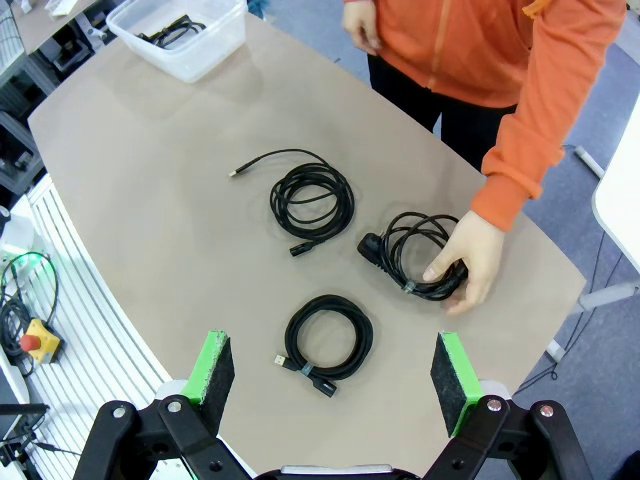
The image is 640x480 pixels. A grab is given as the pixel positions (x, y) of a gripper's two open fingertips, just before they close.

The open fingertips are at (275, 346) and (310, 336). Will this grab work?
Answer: Yes

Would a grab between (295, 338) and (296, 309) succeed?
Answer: No

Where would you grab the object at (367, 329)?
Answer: [[283, 316], [308, 331]]

